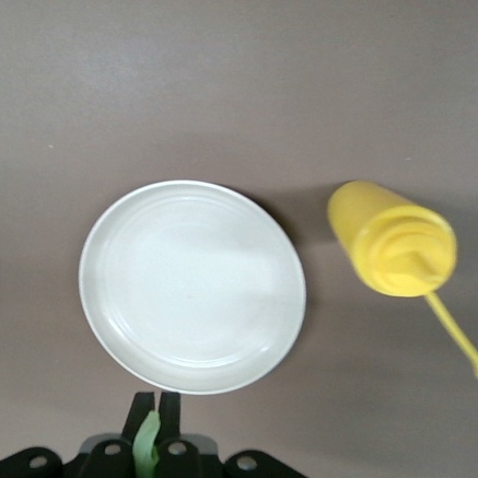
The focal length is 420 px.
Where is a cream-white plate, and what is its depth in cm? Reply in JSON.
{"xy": [191, 281], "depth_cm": 38.3}
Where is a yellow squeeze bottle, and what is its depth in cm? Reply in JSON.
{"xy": [398, 243], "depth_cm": 20.0}
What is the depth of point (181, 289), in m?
0.388
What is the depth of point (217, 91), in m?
0.337
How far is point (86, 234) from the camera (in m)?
0.399
